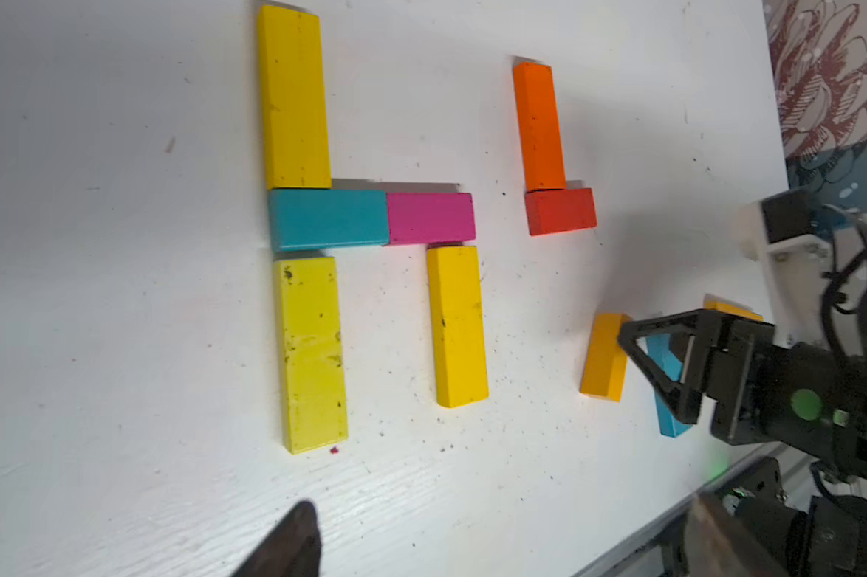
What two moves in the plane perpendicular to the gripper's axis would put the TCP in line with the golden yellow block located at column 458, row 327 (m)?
0.024 metres left, 0.092 metres down
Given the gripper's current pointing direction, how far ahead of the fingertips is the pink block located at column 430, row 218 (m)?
roughly 0.207 metres
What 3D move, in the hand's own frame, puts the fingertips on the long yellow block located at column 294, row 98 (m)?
0.106 metres left, 0.033 metres up, 0.196 metres forward
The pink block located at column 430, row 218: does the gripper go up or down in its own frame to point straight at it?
down
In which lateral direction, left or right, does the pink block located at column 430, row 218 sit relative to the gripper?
left
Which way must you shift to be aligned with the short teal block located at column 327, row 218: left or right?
left
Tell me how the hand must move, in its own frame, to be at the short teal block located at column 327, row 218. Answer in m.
0.090 metres left, 0.020 metres down, 0.173 metres forward
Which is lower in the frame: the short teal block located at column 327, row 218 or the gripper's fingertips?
the gripper's fingertips
